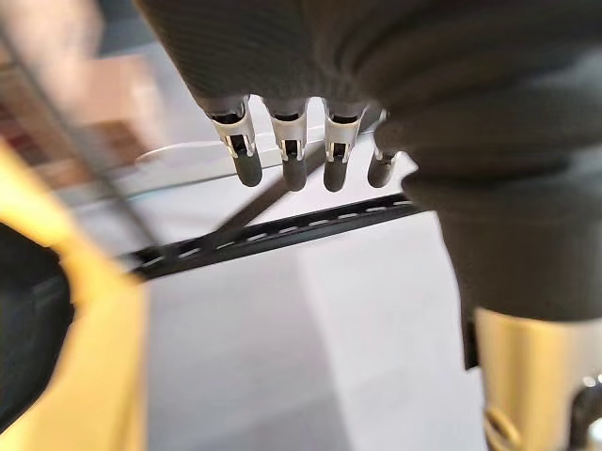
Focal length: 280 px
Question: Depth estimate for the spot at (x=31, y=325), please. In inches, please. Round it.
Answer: 8 inches.

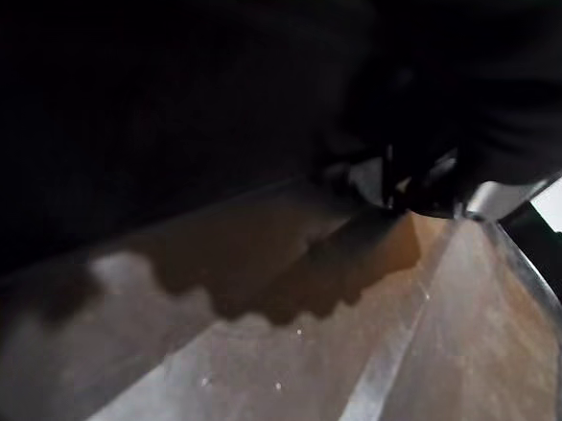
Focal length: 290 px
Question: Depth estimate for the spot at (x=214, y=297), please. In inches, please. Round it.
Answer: 4 inches.

